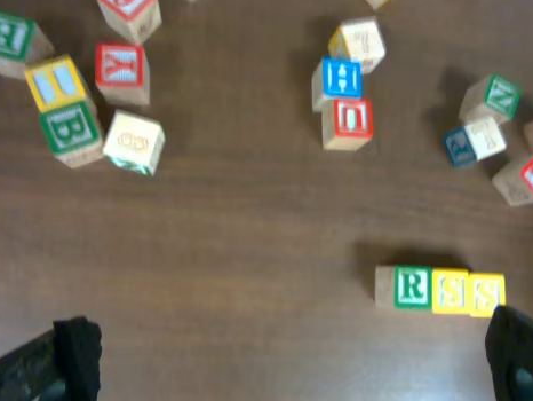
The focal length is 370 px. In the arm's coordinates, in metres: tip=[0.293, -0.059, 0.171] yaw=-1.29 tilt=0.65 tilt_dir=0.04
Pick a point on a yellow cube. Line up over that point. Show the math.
Yellow cube: at (453, 303)
Where the gripper would land: (234, 293)
Gap right in the image: about 0.157 m
Gap up in the image: about -0.006 m
Image right, in the arm's axes = (cos(yaw), sin(yaw)) = (cos(-1.29), sin(-1.29)) = (0.277, -0.961)
Image up, in the arm's axes = (-sin(yaw), cos(yaw)) = (0.961, 0.277)
Move = gap right * image right + gap up * image up = 0.157 * (0.277, -0.961) + (-0.006) * (0.961, 0.277) = (0.038, -0.153) m
Goal = tip + move = (0.293, -0.059) + (0.038, -0.153) = (0.331, -0.212) m
Distance to move = sqrt(0.038^2 + (-0.153)^2) = 0.158 m
Lined up before moving (within 0.02 m)? 0.158 >= 0.02, so no
